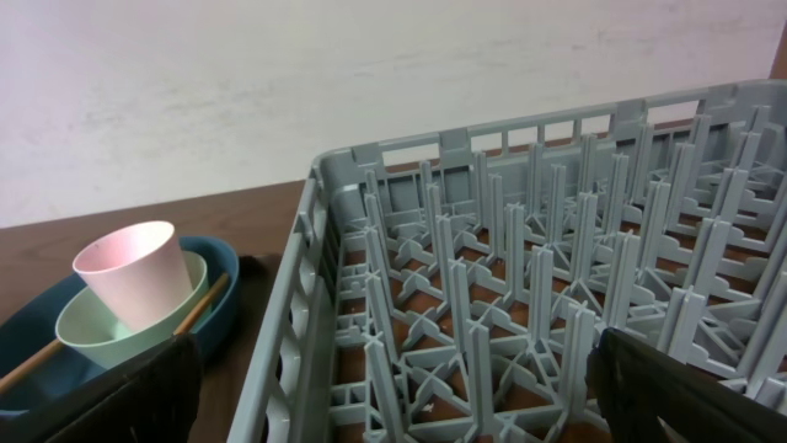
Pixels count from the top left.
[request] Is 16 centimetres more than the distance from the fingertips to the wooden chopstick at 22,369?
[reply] No.
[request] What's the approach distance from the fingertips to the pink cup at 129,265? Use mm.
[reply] 188 millimetres.
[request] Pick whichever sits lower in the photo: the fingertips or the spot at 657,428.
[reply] The spot at 657,428.
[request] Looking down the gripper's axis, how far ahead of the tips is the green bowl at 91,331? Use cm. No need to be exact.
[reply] 20 centimetres.
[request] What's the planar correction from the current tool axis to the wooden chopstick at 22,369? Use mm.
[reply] Left 265 millimetres, then down 146 millimetres.
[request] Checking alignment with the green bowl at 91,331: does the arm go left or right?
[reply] Left.
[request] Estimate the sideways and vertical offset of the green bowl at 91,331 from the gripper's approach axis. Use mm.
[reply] Left 258 millimetres, then down 157 millimetres.
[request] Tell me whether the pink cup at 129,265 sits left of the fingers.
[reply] Yes.
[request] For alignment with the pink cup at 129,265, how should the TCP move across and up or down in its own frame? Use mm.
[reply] Left 200 millimetres, then down 86 millimetres.
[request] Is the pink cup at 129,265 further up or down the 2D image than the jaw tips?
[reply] Up.
